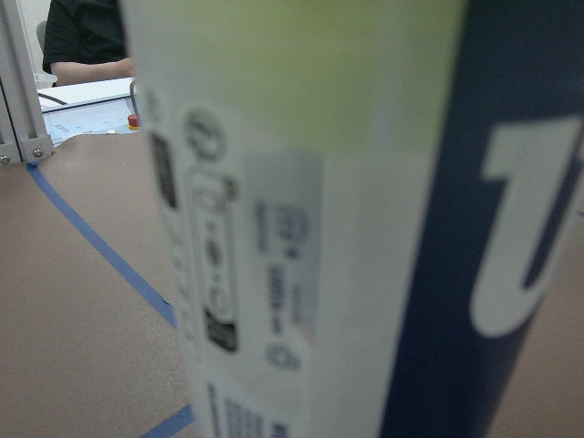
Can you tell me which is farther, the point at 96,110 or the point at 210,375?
the point at 96,110

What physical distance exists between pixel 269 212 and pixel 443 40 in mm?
38

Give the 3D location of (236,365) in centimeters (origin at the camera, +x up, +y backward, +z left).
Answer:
(-4.1, -11.9, 1.5)

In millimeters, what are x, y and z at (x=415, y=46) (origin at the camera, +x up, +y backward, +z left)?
(25, -61, -18)

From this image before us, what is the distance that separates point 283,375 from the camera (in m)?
0.085

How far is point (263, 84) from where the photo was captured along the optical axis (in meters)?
0.069

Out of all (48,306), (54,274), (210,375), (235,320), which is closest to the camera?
(235,320)

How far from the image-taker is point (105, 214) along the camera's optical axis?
38.6 cm

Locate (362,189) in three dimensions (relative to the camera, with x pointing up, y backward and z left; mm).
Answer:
(5, -68, -11)

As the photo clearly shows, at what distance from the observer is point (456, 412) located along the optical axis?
0.324 ft

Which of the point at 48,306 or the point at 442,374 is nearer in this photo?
the point at 442,374

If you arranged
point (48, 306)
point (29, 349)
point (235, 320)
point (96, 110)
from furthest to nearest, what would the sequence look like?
point (96, 110), point (48, 306), point (29, 349), point (235, 320)

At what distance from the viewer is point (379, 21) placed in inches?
3.34

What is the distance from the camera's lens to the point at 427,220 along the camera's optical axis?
0.070 m

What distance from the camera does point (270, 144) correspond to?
0.071m

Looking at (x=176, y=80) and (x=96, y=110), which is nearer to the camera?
(x=176, y=80)

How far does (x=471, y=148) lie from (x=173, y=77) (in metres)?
0.052

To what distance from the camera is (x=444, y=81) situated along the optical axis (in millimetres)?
63

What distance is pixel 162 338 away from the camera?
266 millimetres

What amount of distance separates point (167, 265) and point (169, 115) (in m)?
0.265

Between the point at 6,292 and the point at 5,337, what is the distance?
46 mm

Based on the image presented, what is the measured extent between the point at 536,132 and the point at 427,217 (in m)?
0.023
